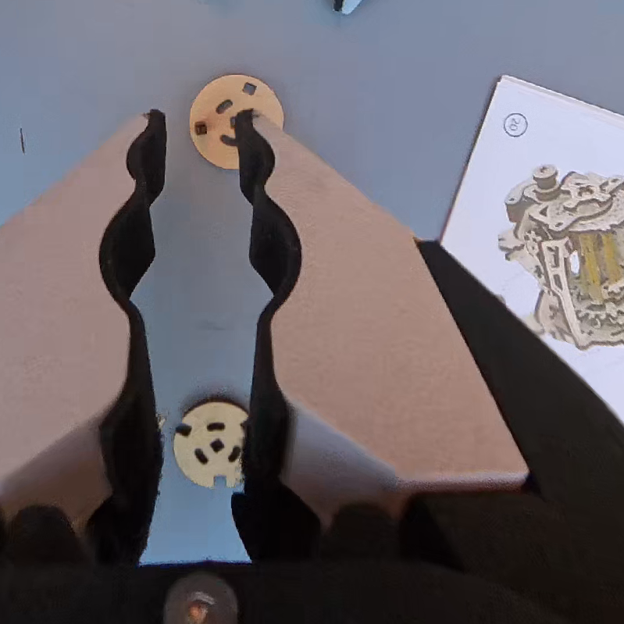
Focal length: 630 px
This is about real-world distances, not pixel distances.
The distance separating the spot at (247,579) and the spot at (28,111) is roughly 14.4 cm.
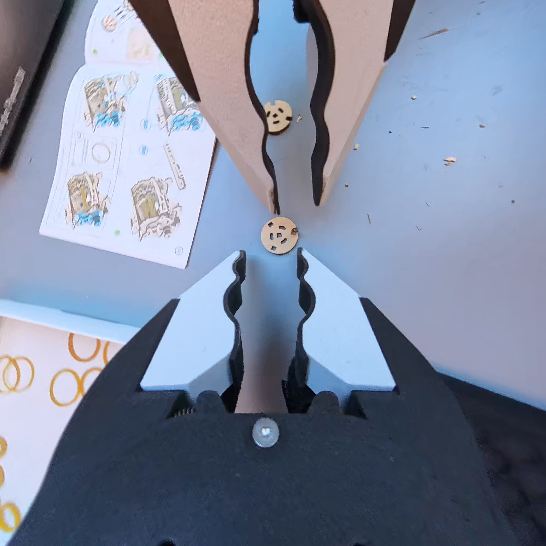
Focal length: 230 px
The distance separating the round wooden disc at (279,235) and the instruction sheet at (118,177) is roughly 14.3 cm.
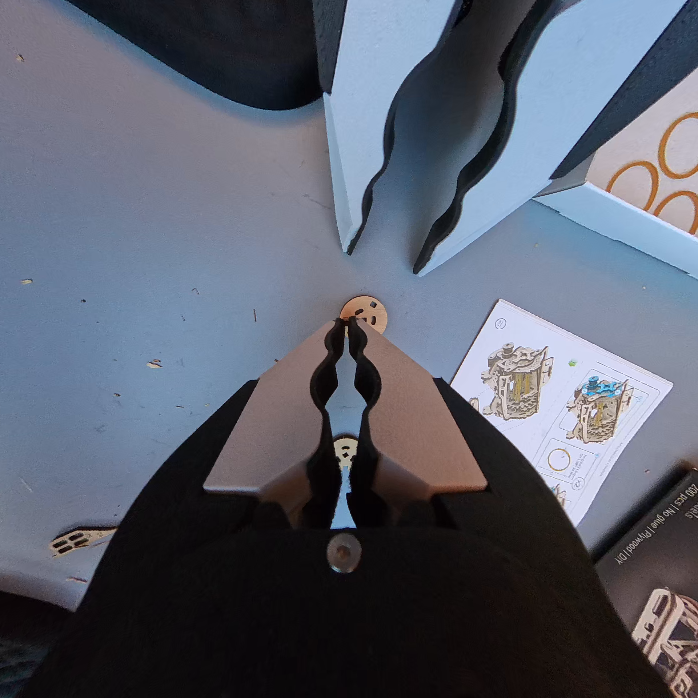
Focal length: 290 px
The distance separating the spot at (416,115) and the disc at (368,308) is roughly 9.0 cm.
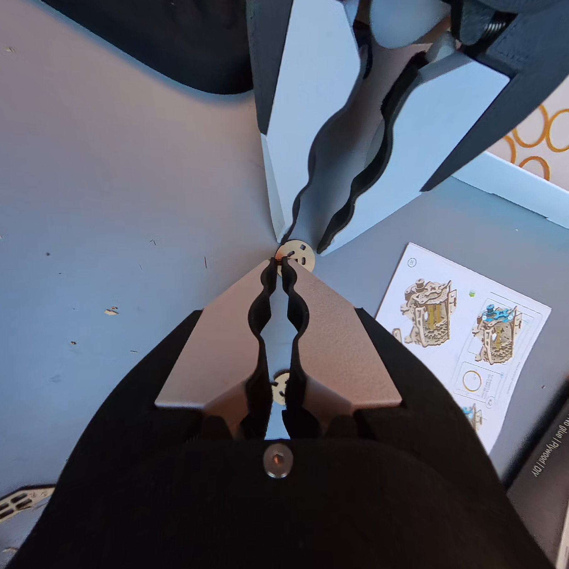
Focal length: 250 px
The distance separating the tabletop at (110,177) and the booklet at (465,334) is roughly 25.7 cm.
